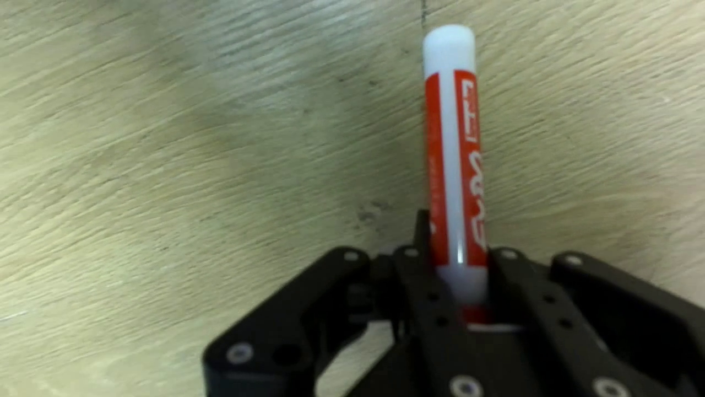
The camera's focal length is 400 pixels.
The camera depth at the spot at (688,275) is 0.22 meters.
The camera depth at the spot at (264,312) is 0.10 meters.
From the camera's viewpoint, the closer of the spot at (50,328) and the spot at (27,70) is the spot at (27,70).
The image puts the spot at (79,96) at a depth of 0.20 meters.
